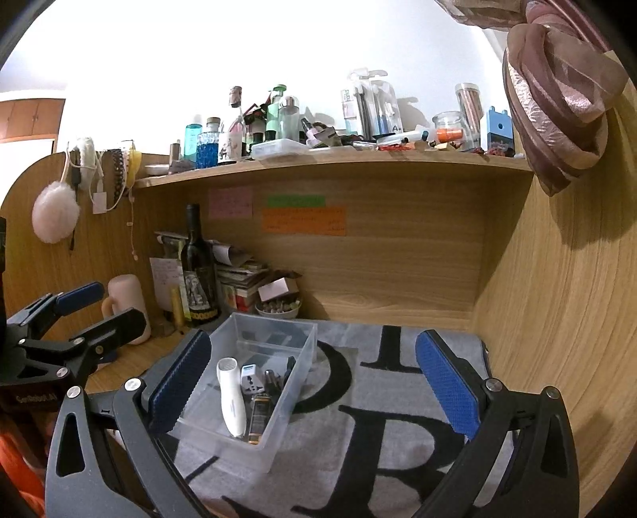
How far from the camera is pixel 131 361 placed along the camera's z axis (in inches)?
15.08

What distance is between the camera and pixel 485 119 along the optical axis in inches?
10.89

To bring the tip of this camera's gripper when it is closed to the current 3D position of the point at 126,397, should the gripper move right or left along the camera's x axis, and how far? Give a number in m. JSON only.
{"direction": "left", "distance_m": 0.062}

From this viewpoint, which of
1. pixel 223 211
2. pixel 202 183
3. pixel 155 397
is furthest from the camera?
pixel 223 211

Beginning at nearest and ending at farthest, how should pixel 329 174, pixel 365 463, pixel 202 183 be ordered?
1. pixel 365 463
2. pixel 329 174
3. pixel 202 183

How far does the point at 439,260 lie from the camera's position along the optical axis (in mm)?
495

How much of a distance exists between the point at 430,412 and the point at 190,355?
342 mm

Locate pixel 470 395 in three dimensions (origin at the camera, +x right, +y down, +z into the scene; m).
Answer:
(0.053, 0.043, 0.061)

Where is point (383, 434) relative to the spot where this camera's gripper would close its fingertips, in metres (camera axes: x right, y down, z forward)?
(0.092, 0.186, 0.126)

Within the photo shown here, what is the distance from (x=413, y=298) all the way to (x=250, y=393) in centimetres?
40.5

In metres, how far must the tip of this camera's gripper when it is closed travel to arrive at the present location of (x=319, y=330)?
0.409

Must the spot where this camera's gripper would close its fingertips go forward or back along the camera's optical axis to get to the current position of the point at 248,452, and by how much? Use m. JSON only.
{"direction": "forward", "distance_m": 0.058}

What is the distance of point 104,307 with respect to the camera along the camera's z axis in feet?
1.193

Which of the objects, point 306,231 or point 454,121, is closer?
point 454,121

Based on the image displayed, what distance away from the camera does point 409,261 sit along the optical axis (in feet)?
1.703

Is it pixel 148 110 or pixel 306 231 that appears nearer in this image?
pixel 306 231

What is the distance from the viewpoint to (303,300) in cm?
62.3

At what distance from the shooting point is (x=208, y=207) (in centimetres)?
65.1

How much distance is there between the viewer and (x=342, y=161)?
1.010ft

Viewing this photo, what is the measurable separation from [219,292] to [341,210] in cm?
33.4

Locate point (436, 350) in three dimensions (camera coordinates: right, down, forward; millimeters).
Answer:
(52, 36, 90)

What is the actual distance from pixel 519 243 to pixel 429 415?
292mm

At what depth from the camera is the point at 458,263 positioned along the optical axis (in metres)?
0.480

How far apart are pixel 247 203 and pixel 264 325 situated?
330 millimetres

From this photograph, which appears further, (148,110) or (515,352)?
(148,110)

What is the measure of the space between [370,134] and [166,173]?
470 millimetres

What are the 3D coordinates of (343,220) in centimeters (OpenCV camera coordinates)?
(7.2, -9.9, 54.6)
